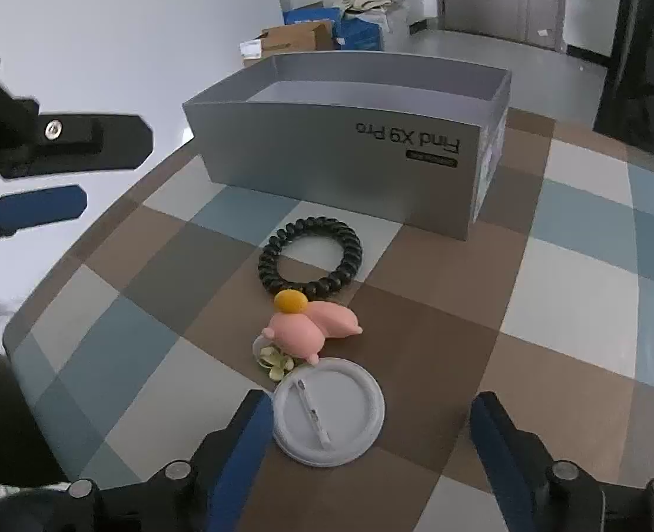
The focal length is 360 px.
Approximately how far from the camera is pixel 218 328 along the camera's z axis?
0.514ft

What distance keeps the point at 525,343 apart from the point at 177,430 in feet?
0.466

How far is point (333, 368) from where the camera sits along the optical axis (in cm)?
13.0

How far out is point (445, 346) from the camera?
0.130 meters

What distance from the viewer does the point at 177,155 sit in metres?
0.288

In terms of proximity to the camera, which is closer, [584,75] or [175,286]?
[175,286]

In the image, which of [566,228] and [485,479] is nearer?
[485,479]

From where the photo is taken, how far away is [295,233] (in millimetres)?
183

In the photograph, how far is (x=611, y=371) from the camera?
0.105 m

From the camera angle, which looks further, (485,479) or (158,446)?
(158,446)

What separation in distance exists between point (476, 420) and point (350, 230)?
107 mm

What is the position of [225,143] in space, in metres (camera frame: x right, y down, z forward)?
(-0.063, -0.075, 0.207)

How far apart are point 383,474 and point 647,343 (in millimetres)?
124

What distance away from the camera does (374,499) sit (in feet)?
0.319

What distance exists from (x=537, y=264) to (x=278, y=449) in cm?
13.6

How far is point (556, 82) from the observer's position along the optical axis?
129.3 centimetres

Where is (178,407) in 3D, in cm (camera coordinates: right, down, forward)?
(-6.3, 5.6, 13.3)

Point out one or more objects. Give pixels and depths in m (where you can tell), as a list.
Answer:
- black coil hair tie [310, 258]
- pink charm [315, 330]: 0.126 m
- white round badge [328, 410]: 0.120 m
- grey box [340, 151]: 0.168 m
- checked counter [598, 305]: 0.126 m
